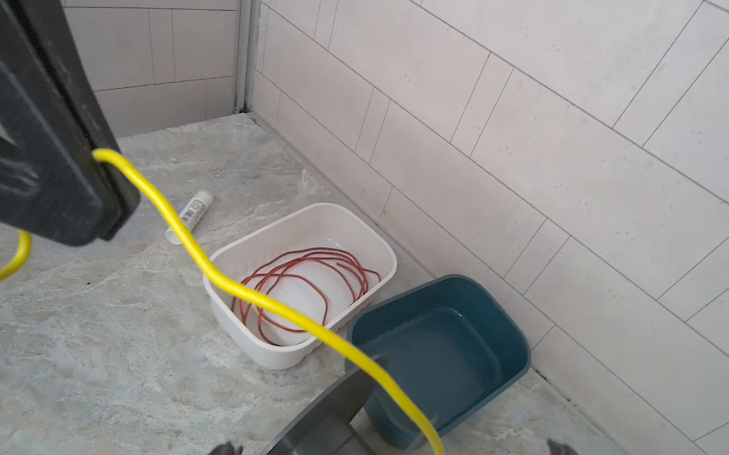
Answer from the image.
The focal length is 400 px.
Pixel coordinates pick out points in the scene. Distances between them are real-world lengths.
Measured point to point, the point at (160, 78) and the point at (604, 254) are 77.8 cm apart.
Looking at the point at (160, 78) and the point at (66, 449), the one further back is the point at (160, 78).
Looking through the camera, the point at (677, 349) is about 47.3 cm away.
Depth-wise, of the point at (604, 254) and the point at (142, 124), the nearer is the point at (604, 254).
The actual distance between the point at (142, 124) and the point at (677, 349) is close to 91.9 cm.
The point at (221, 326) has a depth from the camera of 49.8 cm.
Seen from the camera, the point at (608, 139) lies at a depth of 45.5 cm.
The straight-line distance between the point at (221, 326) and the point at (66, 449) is 17.2 cm.
